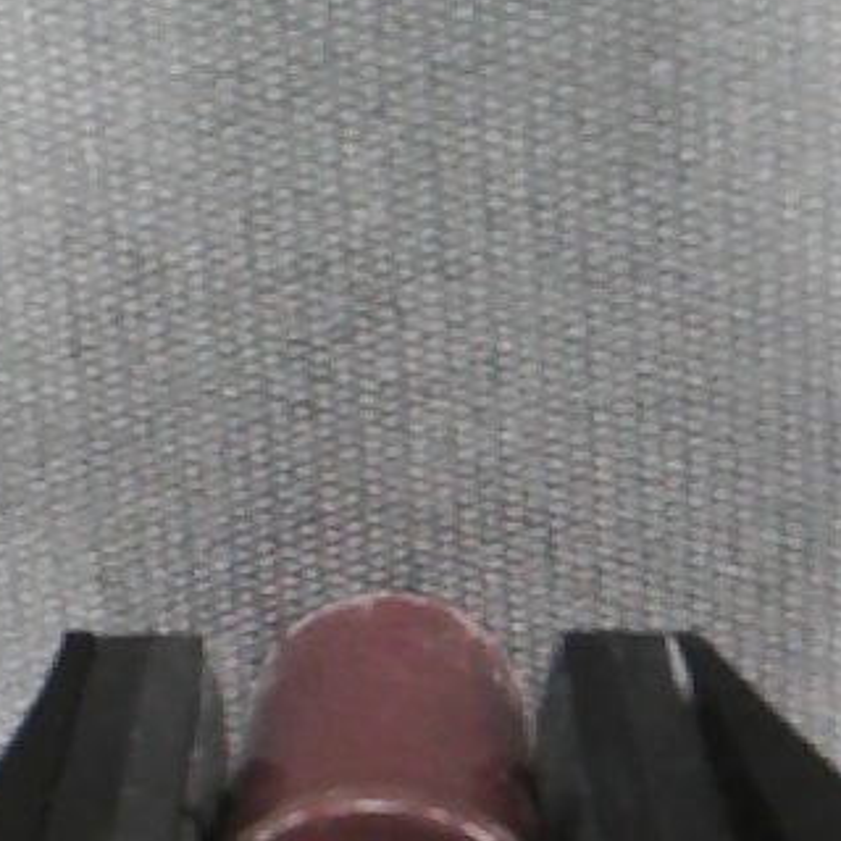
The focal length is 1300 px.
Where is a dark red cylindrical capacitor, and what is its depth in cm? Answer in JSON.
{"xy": [385, 800], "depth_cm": 9.1}
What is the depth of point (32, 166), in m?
0.130
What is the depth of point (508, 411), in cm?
13.1
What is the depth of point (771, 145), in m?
0.125
